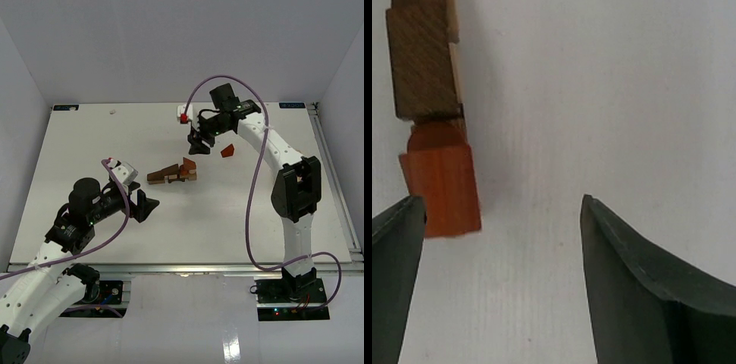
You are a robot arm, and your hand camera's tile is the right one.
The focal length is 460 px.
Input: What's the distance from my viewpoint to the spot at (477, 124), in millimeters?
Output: 299 mm.
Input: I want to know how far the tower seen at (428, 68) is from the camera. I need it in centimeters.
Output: 21.8 cm.
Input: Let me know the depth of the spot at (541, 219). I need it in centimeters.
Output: 31.2 cm.
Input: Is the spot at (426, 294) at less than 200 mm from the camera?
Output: No.
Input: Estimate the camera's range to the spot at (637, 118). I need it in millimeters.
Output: 320 mm.
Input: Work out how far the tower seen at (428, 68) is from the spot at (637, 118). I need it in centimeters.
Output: 15.6 cm.
